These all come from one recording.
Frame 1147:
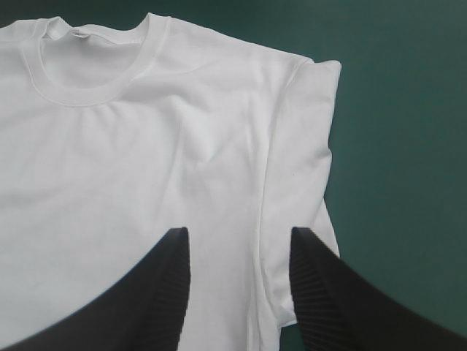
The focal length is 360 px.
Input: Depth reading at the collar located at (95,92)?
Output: The camera is 39.1 centimeters from the collar located at (95,92).
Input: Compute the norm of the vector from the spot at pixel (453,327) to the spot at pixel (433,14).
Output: Somewhere around 29.1 centimeters.
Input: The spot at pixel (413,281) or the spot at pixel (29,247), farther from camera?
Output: The spot at pixel (29,247) is the more distant one.
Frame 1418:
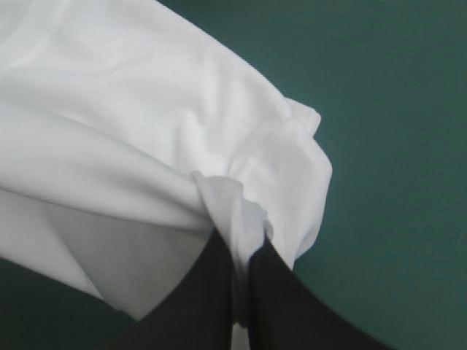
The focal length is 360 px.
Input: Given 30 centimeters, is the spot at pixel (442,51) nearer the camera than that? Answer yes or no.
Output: yes
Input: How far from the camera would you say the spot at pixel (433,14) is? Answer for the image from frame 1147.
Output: Its depth is about 36.8 centimeters.
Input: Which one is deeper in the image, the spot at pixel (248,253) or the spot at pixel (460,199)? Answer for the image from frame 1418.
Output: The farther one is the spot at pixel (460,199).
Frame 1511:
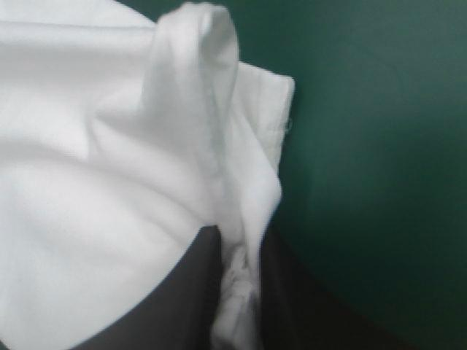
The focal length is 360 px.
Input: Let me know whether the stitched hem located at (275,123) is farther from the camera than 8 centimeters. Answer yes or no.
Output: yes
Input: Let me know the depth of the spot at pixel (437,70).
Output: The spot at pixel (437,70) sits about 9.9 centimeters away.
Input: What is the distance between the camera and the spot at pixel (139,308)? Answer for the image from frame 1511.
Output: About 7.4 centimeters from the camera.
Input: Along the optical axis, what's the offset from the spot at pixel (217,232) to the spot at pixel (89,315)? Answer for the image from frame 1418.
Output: I'd say 10.4 centimeters.
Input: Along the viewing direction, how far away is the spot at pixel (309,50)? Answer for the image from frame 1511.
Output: About 11.5 centimeters.
